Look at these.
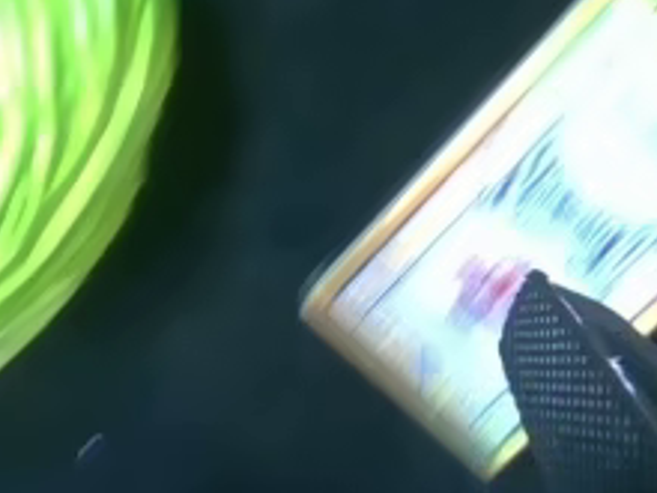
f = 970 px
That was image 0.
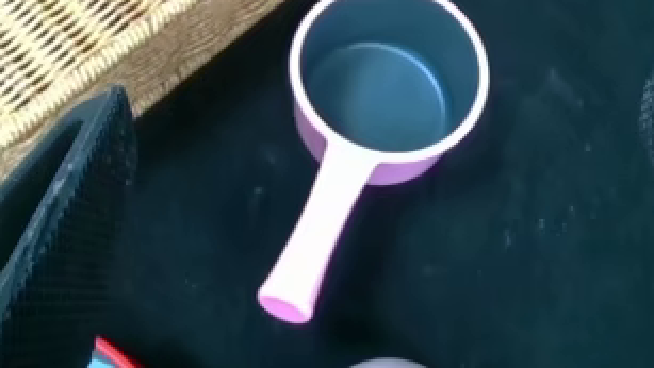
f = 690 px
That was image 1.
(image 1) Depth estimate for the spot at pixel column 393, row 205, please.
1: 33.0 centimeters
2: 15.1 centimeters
1
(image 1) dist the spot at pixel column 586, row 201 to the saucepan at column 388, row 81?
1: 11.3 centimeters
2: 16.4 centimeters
1
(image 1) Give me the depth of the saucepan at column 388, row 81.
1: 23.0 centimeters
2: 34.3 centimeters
2
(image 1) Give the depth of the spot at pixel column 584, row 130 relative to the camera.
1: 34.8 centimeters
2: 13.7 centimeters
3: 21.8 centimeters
1
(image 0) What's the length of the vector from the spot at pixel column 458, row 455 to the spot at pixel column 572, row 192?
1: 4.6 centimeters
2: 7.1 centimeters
2
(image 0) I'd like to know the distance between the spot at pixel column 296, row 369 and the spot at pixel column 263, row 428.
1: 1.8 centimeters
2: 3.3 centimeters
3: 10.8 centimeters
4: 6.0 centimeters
1
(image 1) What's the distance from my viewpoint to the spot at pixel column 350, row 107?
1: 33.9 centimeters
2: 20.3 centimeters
1
